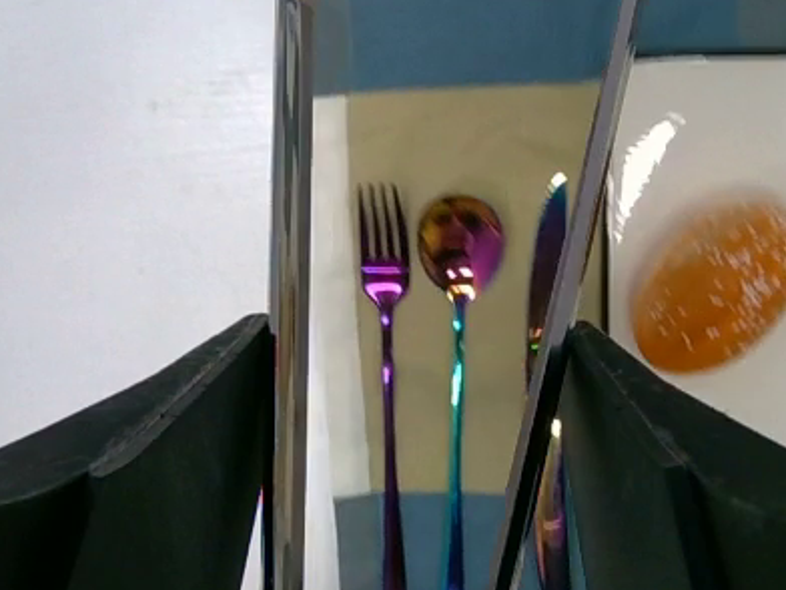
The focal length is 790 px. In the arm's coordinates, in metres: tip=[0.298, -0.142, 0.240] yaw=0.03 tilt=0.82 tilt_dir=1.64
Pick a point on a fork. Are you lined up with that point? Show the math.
Fork: at (383, 225)
Spot straight below the gripper: (456, 252)
Gap right in the image ≈ -0.035 m
Gap up in the image ≈ 0.011 m
Image right, in the arm's axes = (cos(yaw), sin(yaw)) = (cos(0.03), sin(0.03)) = (1.000, 0.030)
Image up, in the arm's axes = (-sin(yaw), cos(yaw)) = (-0.030, 1.000)
Move = gap right × image right + gap up × image up = -0.035 × (1.000, 0.030) + 0.011 × (-0.030, 1.000) = (-0.035, 0.010) m
Target = tip + move = (0.298, -0.142) + (-0.035, 0.010) = (0.263, -0.132) m
Distance to move = √((-0.035)² + 0.010²) = 0.036 m
Lined up (within 0.02 m)? 0.036 ≥ 0.02, so no
